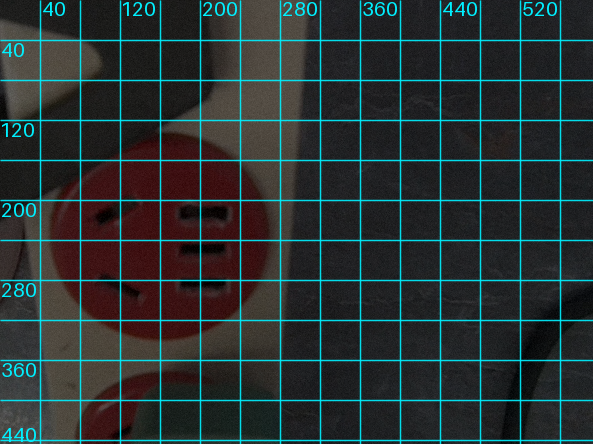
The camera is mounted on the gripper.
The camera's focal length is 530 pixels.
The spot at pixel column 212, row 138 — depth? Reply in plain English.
The depth is 8.2 centimetres.

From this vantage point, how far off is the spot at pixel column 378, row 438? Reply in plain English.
About 21.9 centimetres from the camera.

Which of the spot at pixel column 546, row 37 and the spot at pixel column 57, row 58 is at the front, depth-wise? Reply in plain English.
The spot at pixel column 57, row 58 is closer to the camera.

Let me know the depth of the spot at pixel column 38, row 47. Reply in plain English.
Close to 6.8 centimetres.

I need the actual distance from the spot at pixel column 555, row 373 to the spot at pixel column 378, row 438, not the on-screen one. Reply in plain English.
6.7 centimetres or so.

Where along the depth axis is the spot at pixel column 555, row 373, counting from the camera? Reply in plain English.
The spot at pixel column 555, row 373 sits about 21.9 centimetres away.

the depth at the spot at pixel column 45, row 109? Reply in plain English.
Maybe 6.9 centimetres.

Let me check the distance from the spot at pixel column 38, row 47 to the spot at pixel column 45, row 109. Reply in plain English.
approx 0.8 centimetres

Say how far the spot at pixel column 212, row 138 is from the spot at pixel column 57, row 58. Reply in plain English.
My estimate is 2.5 centimetres.

